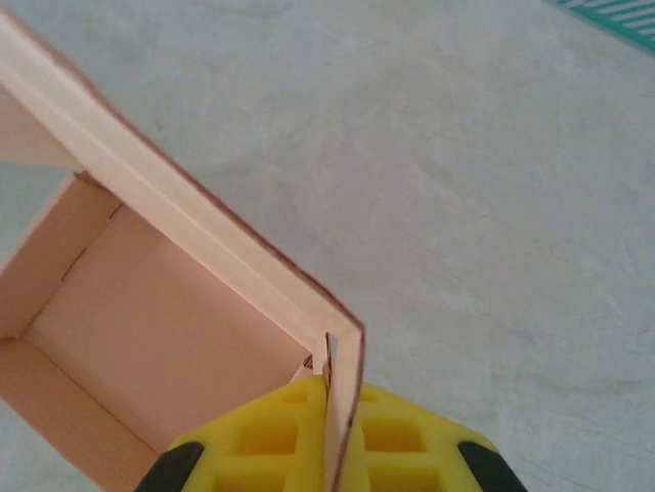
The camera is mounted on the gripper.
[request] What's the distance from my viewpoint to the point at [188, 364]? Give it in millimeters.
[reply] approximately 225 millimeters
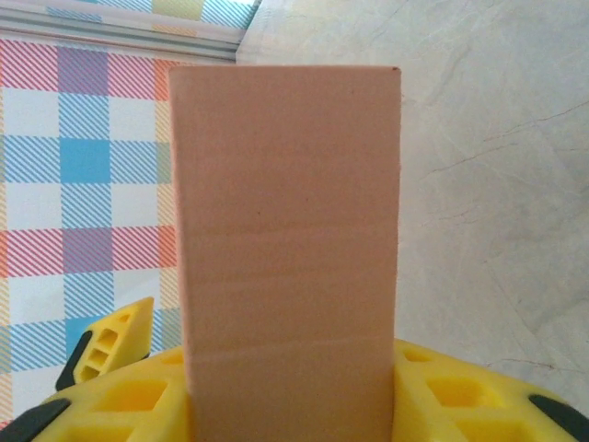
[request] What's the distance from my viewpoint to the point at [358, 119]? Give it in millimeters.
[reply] approximately 65 millimeters
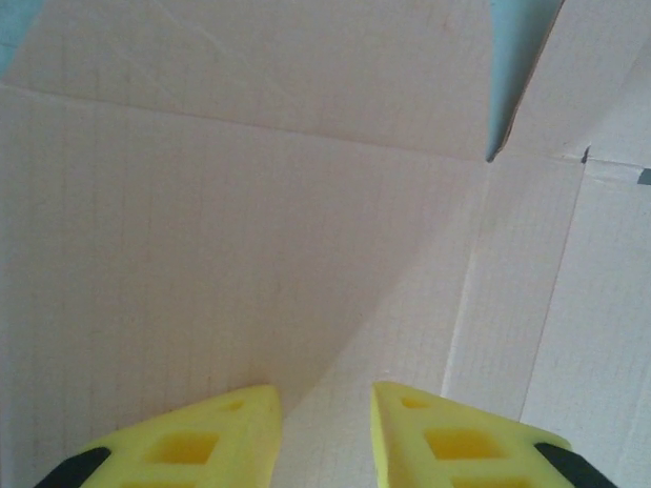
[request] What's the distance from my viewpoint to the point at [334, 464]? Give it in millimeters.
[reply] approximately 104 millimeters
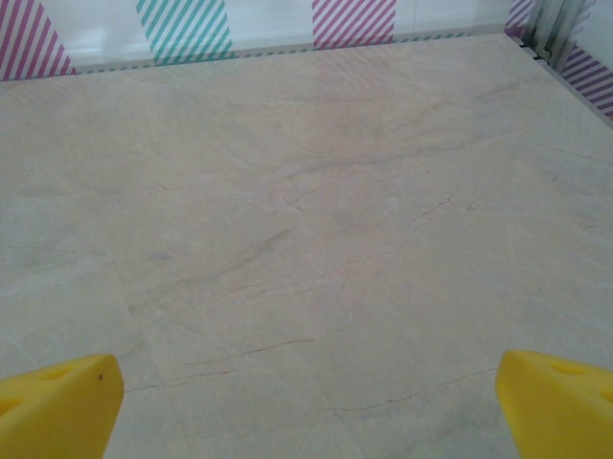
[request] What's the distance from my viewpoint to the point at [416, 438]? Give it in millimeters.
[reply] approximately 147 millimeters
